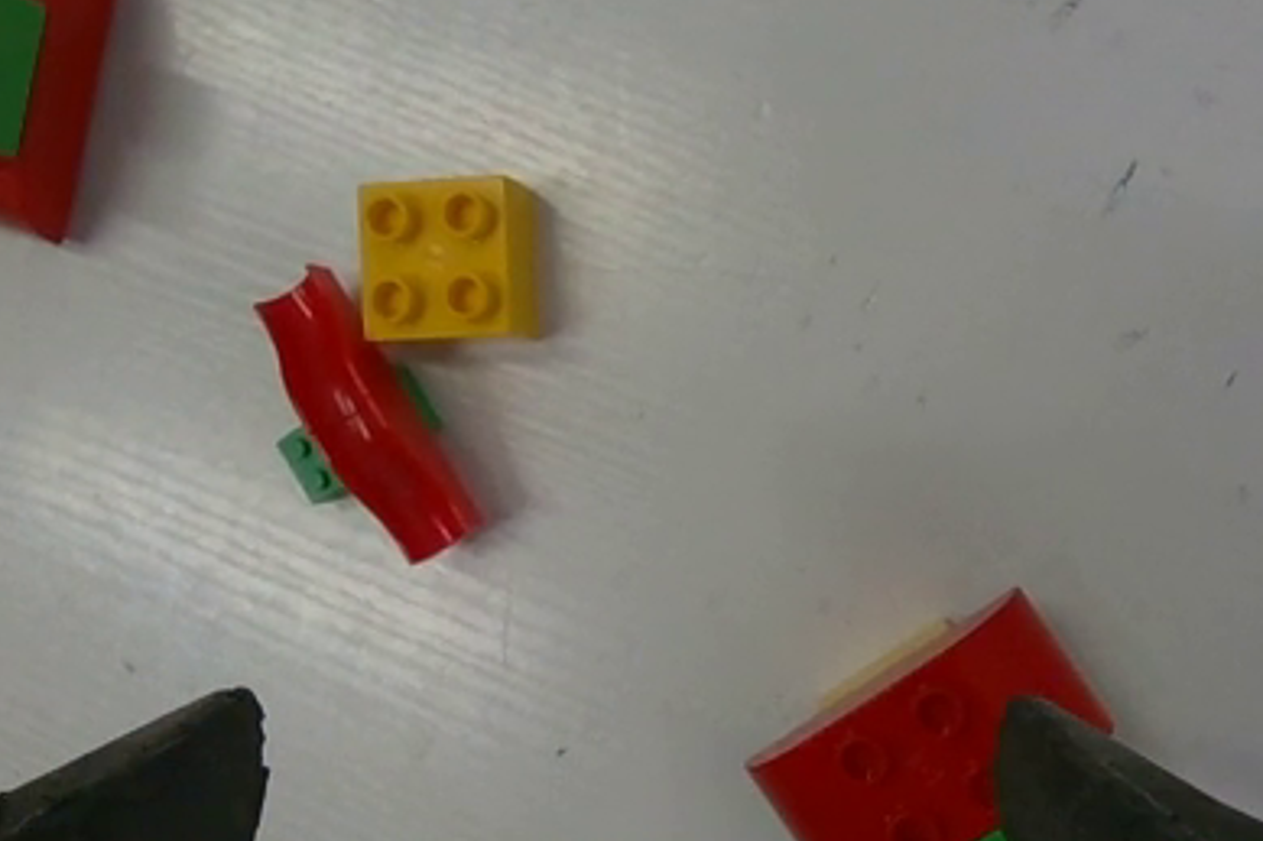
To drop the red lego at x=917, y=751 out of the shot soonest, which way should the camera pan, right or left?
left
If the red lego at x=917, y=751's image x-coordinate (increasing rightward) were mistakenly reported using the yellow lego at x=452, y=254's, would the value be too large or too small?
too small
